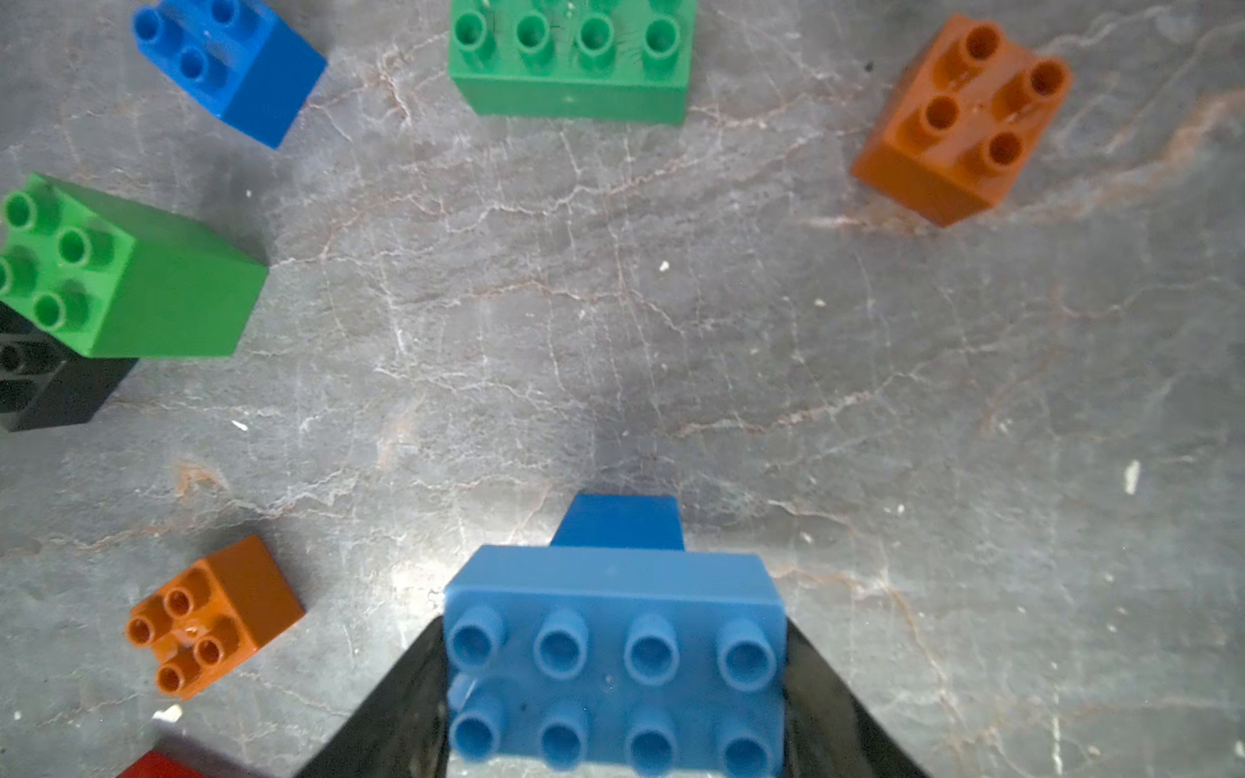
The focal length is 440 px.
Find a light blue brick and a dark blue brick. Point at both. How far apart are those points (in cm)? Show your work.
Light blue brick: pixel (615, 659), depth ≈ 8.1 cm
Dark blue brick: pixel (617, 522), depth ≈ 12.2 cm
Gap across the image ≈ 1.2 cm
Depth gap = 12.2 - 8.1 = 4.1 cm
Distance = √(gap across the image² + depth gap²) = √(1.2² + 4.1²) = 4.3 cm
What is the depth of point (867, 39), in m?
0.123
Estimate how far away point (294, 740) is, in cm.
15.4
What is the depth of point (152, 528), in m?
0.154
